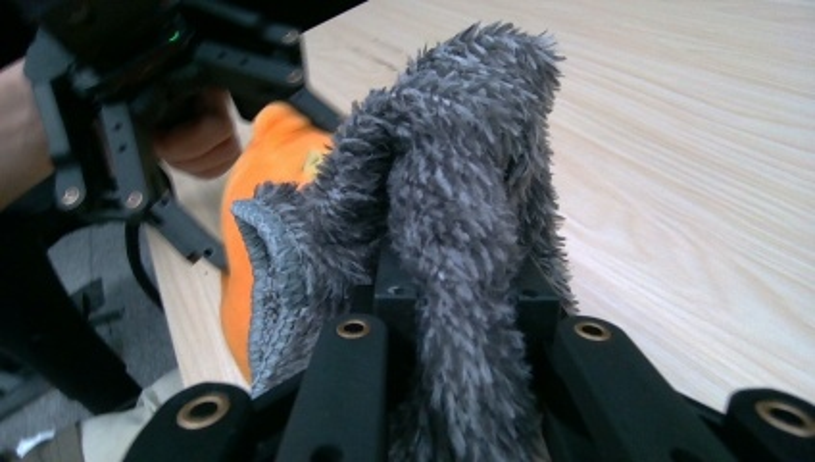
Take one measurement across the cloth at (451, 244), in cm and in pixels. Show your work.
True size ≈ 7.2 cm
Endpoints: (251, 256), (560, 239)
Size in the image = √((560 - 251)² + (256 - 239)²) = 309 px
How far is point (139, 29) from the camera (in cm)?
17.7
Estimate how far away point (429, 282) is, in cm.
7.4
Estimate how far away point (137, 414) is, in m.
0.32
